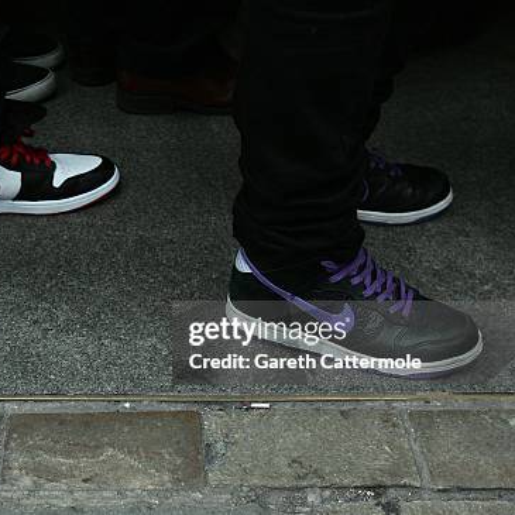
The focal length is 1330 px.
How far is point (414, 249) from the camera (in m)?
1.604
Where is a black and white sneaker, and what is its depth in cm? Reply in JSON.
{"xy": [4, 188], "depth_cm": 169.4}
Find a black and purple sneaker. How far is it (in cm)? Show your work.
Position in the image: (353, 316)
Opposite edges: (232, 285), (480, 347)
Span in the image = sqrt((480 - 232)**2 + (347 - 285)**2) = 256 px
Actual span ~ 27.5 cm
Depth = focal length * actual span / span in the image = 1330 * 27.5 / 256 = 142.9 cm
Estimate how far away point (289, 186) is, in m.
1.321
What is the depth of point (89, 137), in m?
1.903
